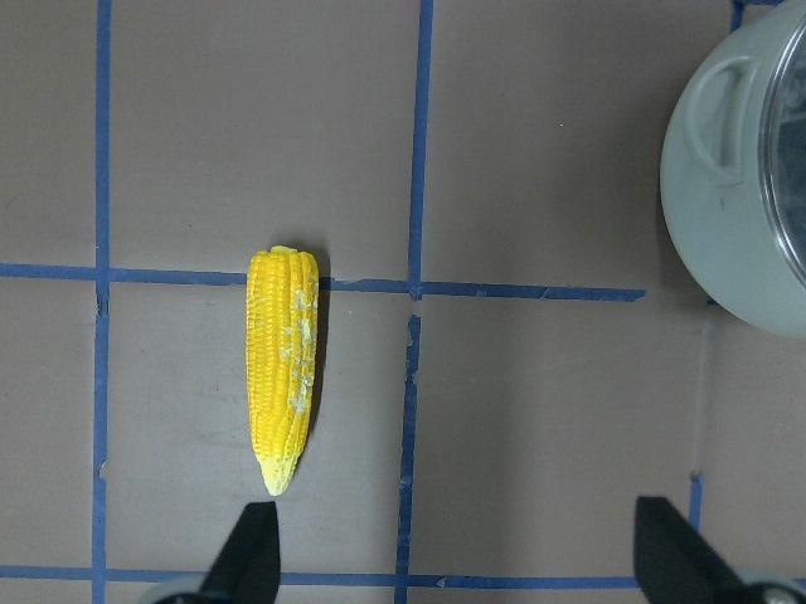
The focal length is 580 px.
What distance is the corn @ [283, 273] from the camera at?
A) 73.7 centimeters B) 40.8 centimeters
B

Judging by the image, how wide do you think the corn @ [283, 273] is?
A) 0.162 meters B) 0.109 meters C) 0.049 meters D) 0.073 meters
C

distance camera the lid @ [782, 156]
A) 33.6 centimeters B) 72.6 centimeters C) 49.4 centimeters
A

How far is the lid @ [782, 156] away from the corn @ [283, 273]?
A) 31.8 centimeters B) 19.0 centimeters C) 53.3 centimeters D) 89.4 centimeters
A

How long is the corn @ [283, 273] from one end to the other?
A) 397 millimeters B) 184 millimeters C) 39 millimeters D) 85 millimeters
B

